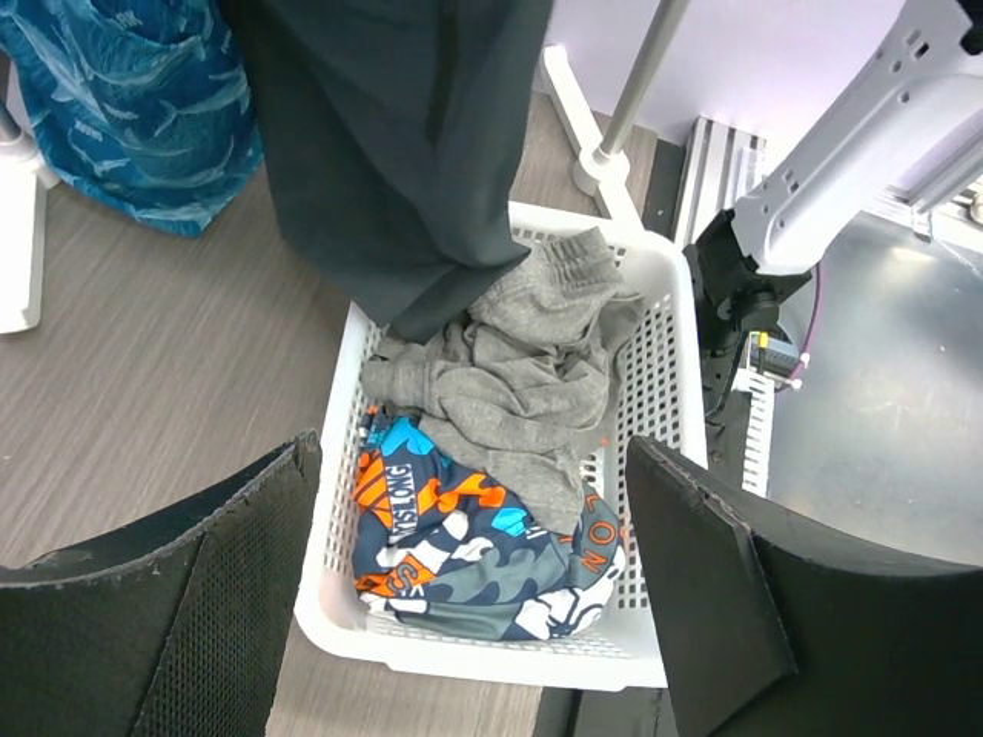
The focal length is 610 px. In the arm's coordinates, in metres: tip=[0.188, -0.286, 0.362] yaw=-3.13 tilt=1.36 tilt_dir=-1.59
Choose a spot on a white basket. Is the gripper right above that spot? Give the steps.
White basket: pixel (616, 656)
Going straight down, the gripper lands at: (425, 593)
Offset right in the picture ≈ 0.121 m
Offset up in the picture ≈ -0.037 m
Picture right, in the arm's axes = (cos(yaw), sin(yaw)) = (cos(-3.13), sin(-3.13)) = (-1.000, -0.012)
Picture up, in the arm's axes = (-sin(yaw), cos(yaw)) = (0.012, -1.000)
Move = offset right × picture right + offset up × picture up = 0.121 × (-1.000, -0.012) + (-0.037) × (0.012, -1.000) = (-0.121, 0.036) m
Target = tip + move = (0.188, -0.286) + (-0.121, 0.036) = (0.067, -0.250) m
Distance to move = √((-0.121)² + 0.036²) = 0.126 m
Lined up (within 0.02 m)? 0.126 ≥ 0.02, so no
